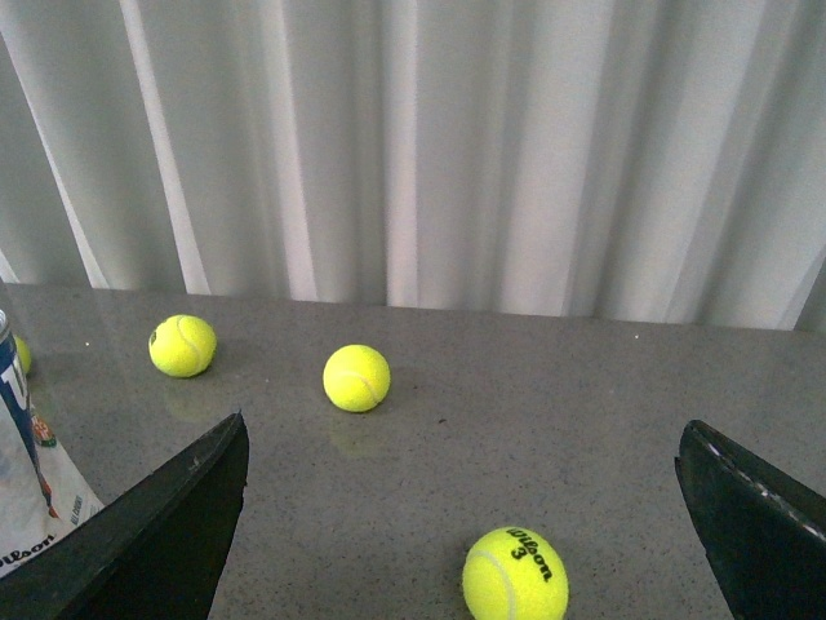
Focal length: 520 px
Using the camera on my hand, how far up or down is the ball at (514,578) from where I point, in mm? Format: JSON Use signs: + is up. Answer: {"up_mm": -223}
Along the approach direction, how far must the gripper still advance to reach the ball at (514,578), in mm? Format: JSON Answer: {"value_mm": 114}
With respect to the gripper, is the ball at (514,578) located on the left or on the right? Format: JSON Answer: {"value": "right"}
